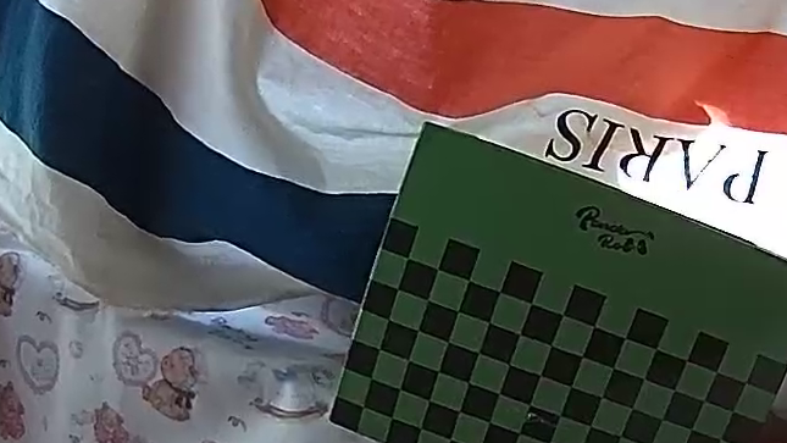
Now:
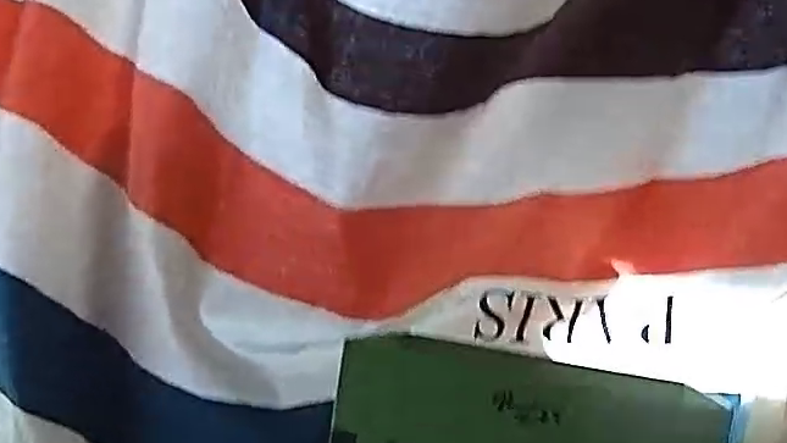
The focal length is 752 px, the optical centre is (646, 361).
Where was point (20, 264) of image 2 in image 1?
[69, 6]
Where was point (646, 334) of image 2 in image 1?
[728, 187]
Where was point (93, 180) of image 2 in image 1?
out of view
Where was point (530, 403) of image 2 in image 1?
[616, 226]
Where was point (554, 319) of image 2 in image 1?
[634, 152]
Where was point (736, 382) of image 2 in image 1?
out of view
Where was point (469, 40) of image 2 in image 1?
out of view
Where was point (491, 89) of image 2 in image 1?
out of view
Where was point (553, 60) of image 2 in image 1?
out of view
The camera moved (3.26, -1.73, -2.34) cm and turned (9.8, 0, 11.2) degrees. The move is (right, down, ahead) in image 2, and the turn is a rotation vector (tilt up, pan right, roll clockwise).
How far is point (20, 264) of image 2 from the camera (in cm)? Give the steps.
In image 1: (69, 6)
Lens distortion: too large to triangulate
Depth by eye ≈ 29.3 cm
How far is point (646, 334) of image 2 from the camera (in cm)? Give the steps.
In image 1: (728, 187)
Lens distortion: small
With the camera's turn undone = (728, 187) rotated by (-9.8, 0, -11.2) degrees = (704, 306)
Disparity in x = 704 − 646 = 58 px
Pixels from centre = 704 − 646 = 58 px
Depth = (focal length × move right − pixels from centre × move ahead) / disparity = (752 × 3.26 − 58 × (-2.34)) / 58 = (2451.52 − (-135.72)) / 58 = 2587.24 / 58 = 44.6 cm
